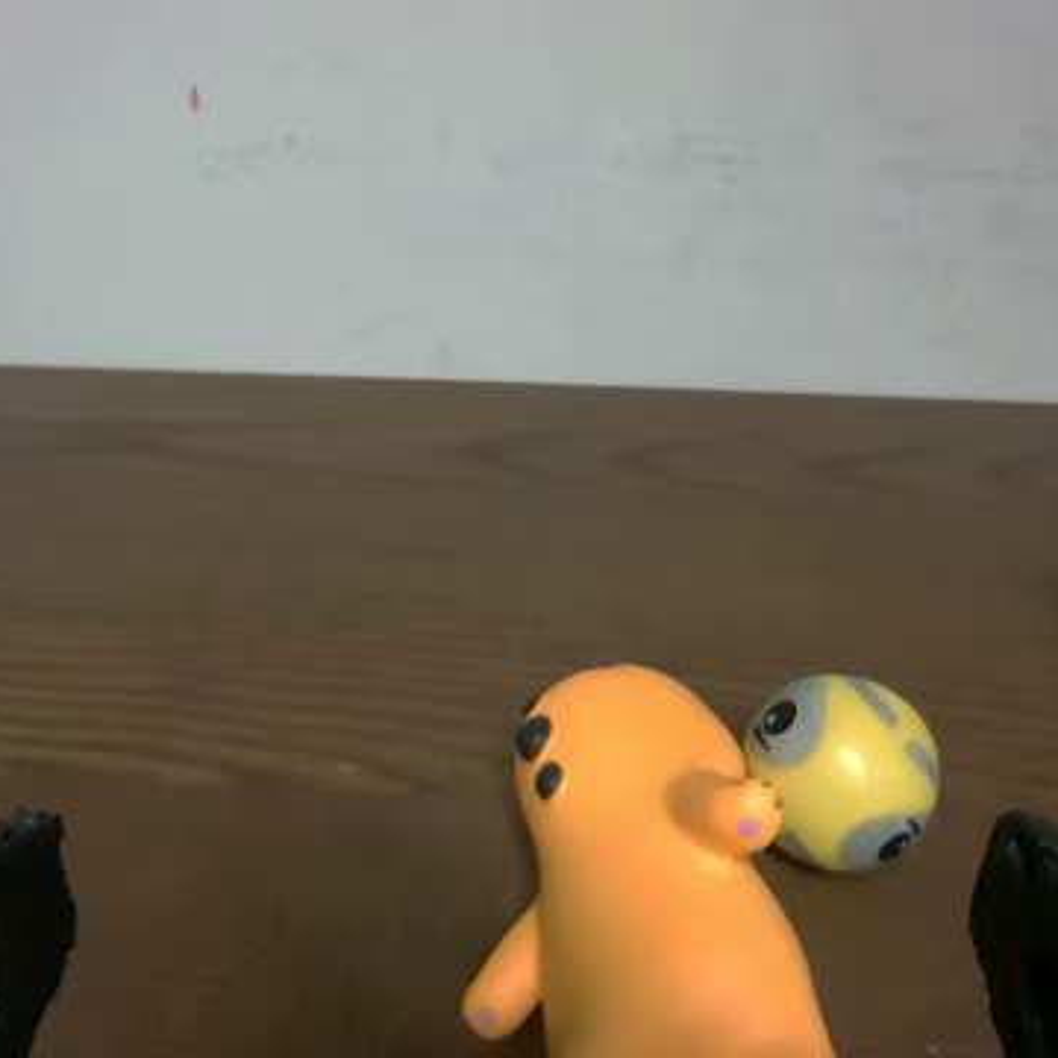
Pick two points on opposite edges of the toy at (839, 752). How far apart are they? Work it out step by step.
Actual span ≈ 5.7 cm
Opposite edges: (808, 678), (885, 860)
Span in pixels = sqrt((885 - 808)^2 + (860 - 678)^2) = 198 px
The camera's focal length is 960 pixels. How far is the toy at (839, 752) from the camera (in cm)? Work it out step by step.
Distance from the camera = focal length * actual span / span in pixels = 960 * 5.7 / 198 = 27.6 cm
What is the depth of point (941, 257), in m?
0.564
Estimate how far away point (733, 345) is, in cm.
59.8
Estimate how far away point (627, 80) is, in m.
0.517
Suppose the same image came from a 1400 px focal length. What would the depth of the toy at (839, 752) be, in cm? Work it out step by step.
Distance from the camera = focal length * actual span / span in pixels = 1400 * 5.7 / 198 = 40.3 cm
